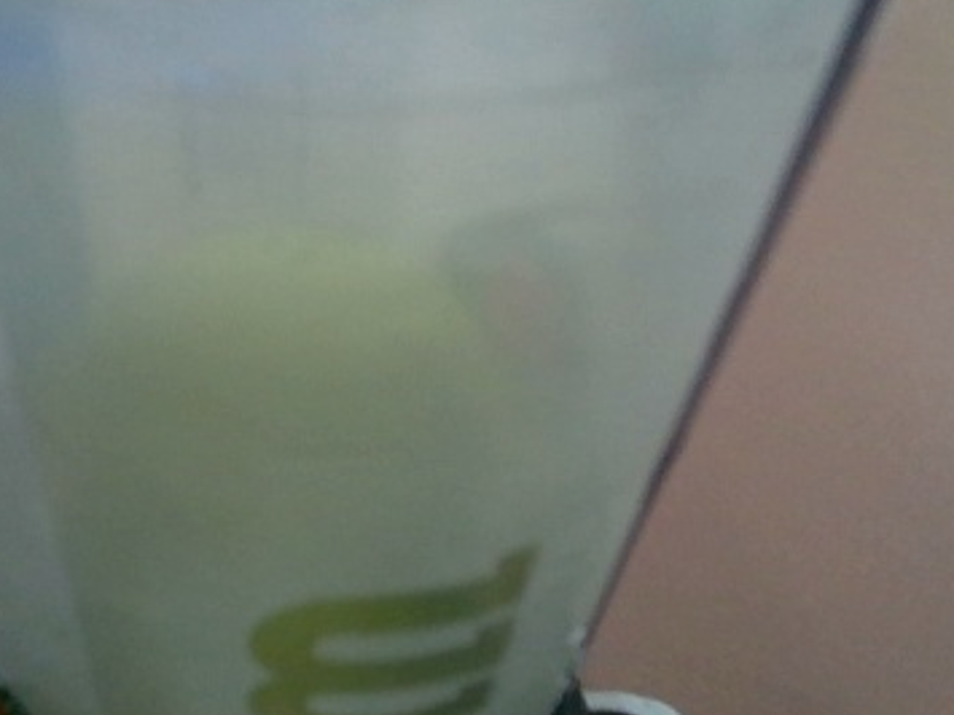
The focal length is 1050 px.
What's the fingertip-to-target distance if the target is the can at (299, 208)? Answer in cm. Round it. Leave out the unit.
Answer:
12
